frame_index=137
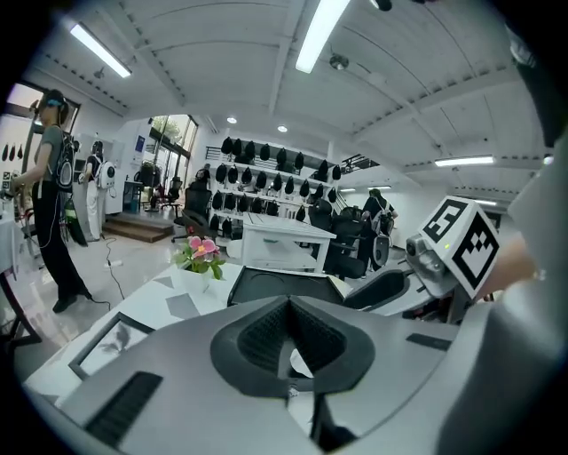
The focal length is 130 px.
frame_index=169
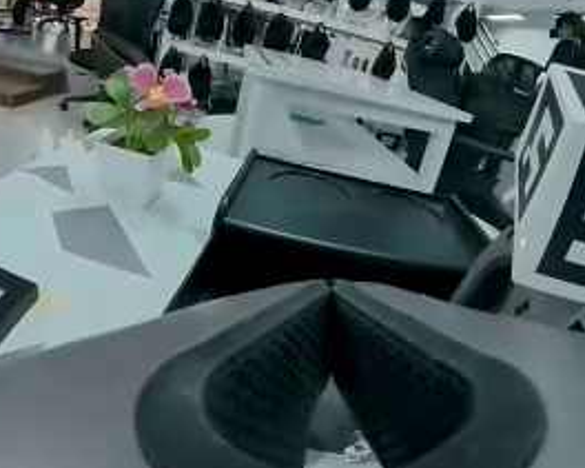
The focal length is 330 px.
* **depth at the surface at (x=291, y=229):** 0.27 meters.
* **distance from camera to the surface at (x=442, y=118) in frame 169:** 0.76 meters.
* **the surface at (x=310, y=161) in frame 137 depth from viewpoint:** 2.17 meters.
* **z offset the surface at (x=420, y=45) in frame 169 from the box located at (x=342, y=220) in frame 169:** 0.85 meters.
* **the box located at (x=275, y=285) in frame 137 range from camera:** 0.30 meters.
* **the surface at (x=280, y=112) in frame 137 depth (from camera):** 2.20 meters.
